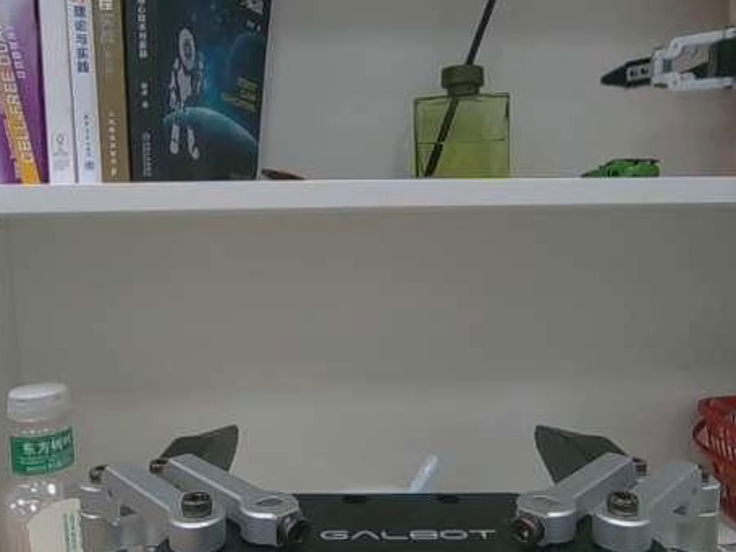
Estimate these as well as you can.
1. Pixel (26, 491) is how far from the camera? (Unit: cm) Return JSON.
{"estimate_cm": 43.2}
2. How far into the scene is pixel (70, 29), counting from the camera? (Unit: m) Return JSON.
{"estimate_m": 0.441}
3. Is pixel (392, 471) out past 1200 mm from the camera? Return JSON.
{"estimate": false}
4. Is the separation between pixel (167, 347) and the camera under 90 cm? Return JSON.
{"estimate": true}
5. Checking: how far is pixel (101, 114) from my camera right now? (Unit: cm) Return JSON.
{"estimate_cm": 44.5}
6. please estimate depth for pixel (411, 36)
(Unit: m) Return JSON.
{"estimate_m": 0.652}
